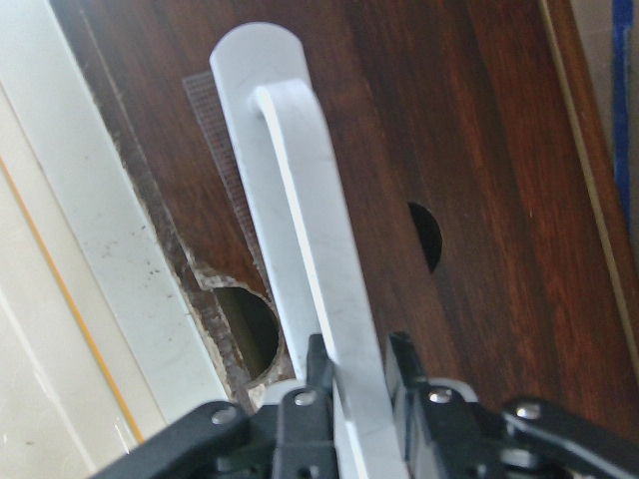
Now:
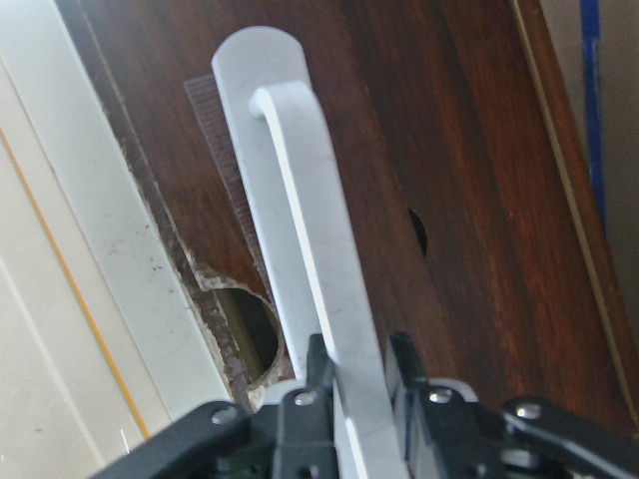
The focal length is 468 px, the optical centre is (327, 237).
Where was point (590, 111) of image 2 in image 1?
[618, 103]
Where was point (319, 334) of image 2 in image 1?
moved
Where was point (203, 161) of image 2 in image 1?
[203, 158]
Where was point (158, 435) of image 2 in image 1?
on the gripper
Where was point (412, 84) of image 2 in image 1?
[428, 73]
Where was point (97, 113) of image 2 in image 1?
[88, 104]
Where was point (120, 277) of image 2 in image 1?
[114, 282]
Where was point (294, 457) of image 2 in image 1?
on the gripper
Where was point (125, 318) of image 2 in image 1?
[120, 325]
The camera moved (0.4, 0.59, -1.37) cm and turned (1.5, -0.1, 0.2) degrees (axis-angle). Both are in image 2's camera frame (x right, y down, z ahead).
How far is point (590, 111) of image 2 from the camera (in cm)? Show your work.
In image 1: (618, 103)
Lens distortion: small
With the camera's turn undone = (618, 103) rotated by (-1.5, 0.1, -0.2) degrees = (617, 115)
Parallax in x = 617 - 590 = 27 px
Pixels from centre = 617 - 327 = 290 px
Depth = (focal length * move right - pixels from centre * move ahead) / parallax = (468 * 0.4 - 290 * (-1.37)) / 27 = (187.2 - (-397.3)) / 27 = 584.5 / 27 = 21.6 cm
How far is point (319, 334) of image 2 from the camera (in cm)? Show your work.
In image 1: it moved, so can't triangulate
Estimated depth: about 14.9 cm
